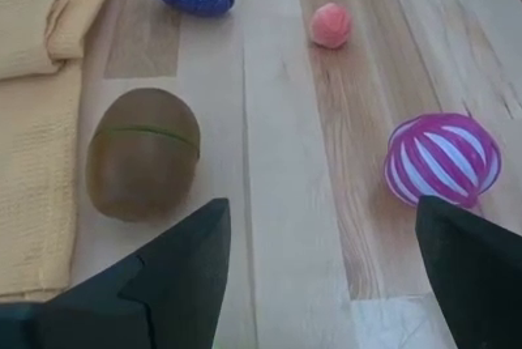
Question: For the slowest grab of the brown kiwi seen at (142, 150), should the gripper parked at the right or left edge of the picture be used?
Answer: Right.

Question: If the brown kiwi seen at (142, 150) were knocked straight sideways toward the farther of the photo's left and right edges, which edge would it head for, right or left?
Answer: Right.

